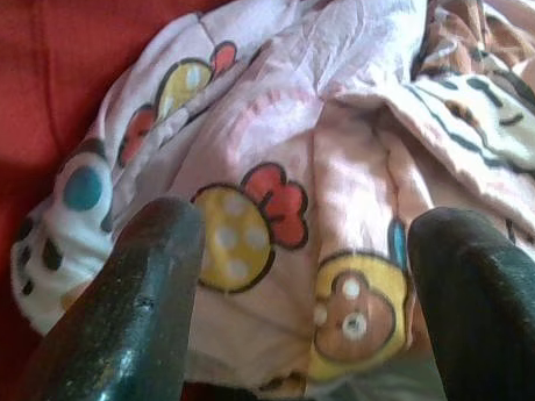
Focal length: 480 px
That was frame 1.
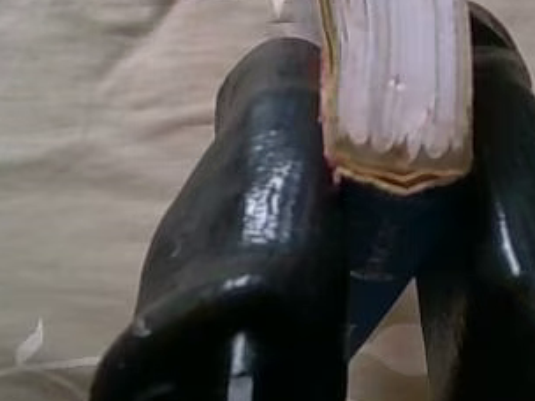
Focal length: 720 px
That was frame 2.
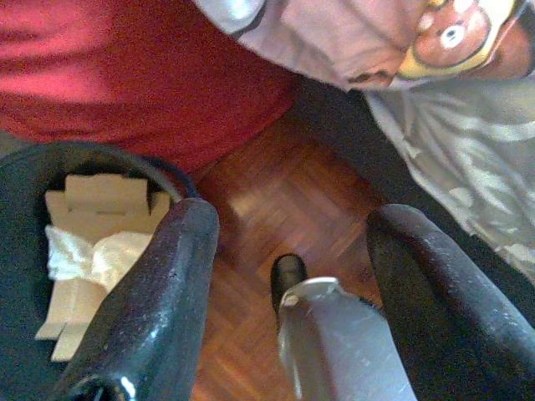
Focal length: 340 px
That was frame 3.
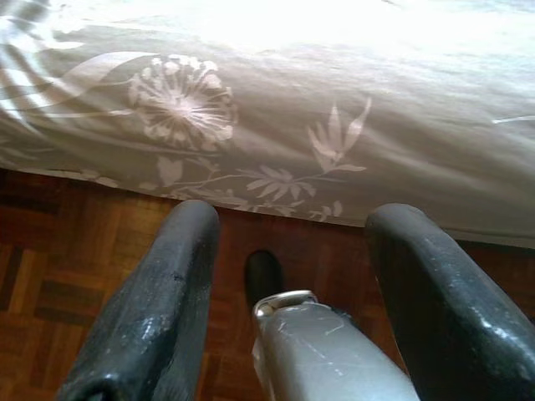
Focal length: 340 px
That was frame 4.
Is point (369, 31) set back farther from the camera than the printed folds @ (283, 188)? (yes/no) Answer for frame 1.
Yes.
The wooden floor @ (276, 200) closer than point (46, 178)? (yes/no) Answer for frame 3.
No.
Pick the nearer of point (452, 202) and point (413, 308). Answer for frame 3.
Point (413, 308).
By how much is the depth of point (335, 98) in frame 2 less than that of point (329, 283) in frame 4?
61.2 cm.
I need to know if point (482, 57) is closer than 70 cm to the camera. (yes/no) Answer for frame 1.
Yes.
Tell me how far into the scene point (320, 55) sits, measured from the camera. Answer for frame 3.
Around 30.2 cm.
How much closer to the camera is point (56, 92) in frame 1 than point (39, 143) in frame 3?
10.2 cm.
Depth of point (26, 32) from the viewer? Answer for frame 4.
Around 28.3 cm.
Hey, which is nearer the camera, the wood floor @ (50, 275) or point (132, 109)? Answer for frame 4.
Point (132, 109).
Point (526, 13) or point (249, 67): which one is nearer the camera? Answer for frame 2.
Point (249, 67).
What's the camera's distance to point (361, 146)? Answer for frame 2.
Around 6.1 cm.
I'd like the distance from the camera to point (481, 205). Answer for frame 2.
Around 6.1 cm.
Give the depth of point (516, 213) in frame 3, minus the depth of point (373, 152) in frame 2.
30.1 cm.
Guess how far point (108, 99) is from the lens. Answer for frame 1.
Around 31.6 cm.
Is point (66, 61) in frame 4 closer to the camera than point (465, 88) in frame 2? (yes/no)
No.
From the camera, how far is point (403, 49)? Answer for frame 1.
Around 42.7 cm.
